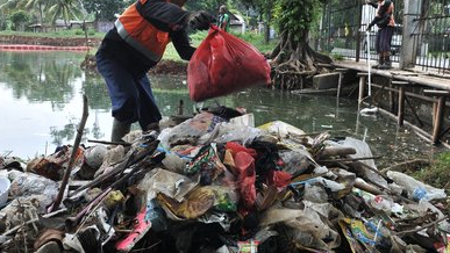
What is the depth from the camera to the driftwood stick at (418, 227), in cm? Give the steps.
Edge pixels: (396, 235), (449, 217)
Physical size across the line of sight ≈ 25.5 cm
Apparent size = √((449 - 396)² + (235 - 217)²) = 56 px
Focal length ≈ 470 px
Depth = focal length × physical size / apparent size = 470 × 25.5 / 56 = 214.0 cm
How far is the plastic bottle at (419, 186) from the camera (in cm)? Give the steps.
Edge pixels: (385, 172), (445, 197)
Physical size across the line of sight ≈ 40.2 cm
Apparent size = √((445 - 385)² + (197 - 172)²) = 65 px
Depth = focal length × physical size / apparent size = 470 × 40.2 / 65 = 290.7 cm
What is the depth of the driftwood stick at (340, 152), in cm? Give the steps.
Edge pixels: (321, 153), (356, 150)
Physical size across the line of sight ≈ 19.8 cm
Apparent size = √((356 - 321)² + (153 - 150)²) = 35 px
Depth = focal length × physical size / apparent size = 470 × 19.8 / 35 = 265.9 cm
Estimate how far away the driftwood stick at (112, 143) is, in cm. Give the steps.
Edge pixels: (86, 140), (131, 144)
Physical size across the line of sight ≈ 25.8 cm
Apparent size = √((131 - 86)² + (144 - 140)²) = 45 px
Depth = focal length × physical size / apparent size = 470 × 25.8 / 45 = 269.5 cm
